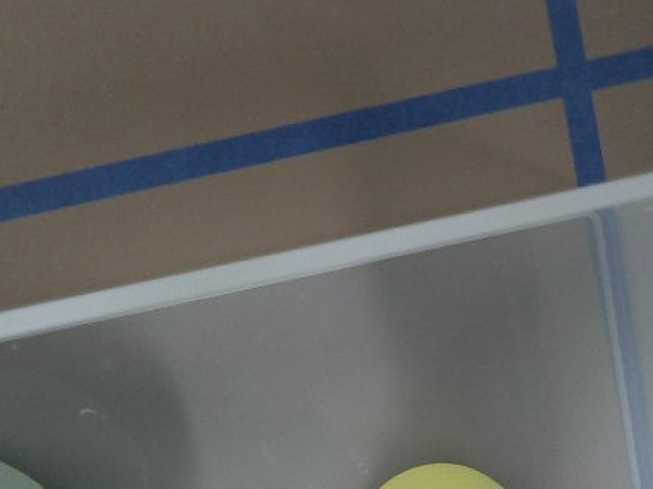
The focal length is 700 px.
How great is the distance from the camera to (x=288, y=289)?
226mm

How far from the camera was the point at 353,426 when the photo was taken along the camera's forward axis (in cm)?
23.0

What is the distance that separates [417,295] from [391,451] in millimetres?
53

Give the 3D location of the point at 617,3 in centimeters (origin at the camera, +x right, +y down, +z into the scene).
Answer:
(9.5, -7.9, 23.1)

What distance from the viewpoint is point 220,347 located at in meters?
0.225

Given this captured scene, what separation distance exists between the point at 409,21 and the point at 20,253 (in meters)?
0.140

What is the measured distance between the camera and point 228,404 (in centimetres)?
22.6

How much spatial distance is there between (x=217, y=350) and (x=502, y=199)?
0.105 m

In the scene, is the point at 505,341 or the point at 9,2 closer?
the point at 9,2

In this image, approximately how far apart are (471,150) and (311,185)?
0.175 feet

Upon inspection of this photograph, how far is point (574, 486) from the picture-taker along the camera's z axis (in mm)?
239

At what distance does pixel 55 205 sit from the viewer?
21.8 centimetres

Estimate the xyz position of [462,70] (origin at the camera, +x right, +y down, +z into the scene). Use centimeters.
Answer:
(4.4, -5.6, 22.7)

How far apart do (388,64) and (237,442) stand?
0.131m

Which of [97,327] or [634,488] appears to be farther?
[634,488]

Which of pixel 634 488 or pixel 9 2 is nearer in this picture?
pixel 9 2

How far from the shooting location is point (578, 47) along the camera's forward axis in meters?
0.230

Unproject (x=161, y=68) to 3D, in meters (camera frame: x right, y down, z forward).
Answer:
(-0.050, -0.053, 0.218)

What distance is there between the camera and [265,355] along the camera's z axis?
226 millimetres

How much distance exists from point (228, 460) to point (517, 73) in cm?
15.7

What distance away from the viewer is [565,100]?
0.231 metres
